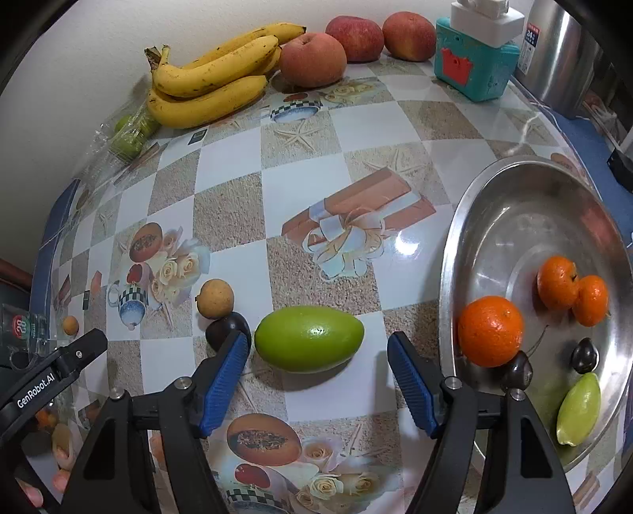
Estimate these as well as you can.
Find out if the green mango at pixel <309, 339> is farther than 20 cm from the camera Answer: No.
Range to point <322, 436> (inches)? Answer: 4.9 in.
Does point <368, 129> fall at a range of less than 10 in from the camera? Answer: Yes.
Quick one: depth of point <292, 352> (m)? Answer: 0.114 m.
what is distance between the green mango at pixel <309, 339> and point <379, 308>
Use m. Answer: 0.051 m.
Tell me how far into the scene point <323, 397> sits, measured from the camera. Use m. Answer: 0.133 m.
